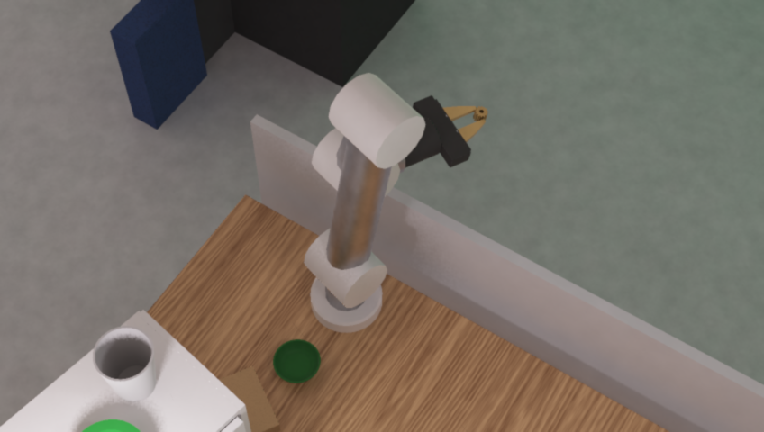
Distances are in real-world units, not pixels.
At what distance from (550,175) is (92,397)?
1958 mm

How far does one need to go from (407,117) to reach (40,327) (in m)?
1.734

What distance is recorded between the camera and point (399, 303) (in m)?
2.089

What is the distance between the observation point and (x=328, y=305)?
2.046 meters

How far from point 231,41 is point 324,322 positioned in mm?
1729

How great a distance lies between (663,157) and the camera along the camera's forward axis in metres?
3.365

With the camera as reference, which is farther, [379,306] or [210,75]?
[210,75]

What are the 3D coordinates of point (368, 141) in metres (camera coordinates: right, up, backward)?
(-0.019, 0.105, -1.664)

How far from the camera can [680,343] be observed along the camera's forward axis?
73.84 inches

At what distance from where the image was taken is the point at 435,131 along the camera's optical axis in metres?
1.883

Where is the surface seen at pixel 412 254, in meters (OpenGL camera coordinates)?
(0.055, -0.069, -2.131)

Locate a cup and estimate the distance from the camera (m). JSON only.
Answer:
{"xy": [126, 361], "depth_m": 1.623}

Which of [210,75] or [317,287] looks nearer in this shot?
[317,287]

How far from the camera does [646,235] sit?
10.580 feet

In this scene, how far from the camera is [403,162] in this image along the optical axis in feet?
6.117

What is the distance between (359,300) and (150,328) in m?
0.427

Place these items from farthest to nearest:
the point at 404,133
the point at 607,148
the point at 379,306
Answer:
the point at 607,148 → the point at 379,306 → the point at 404,133

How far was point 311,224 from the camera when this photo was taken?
2.275 metres
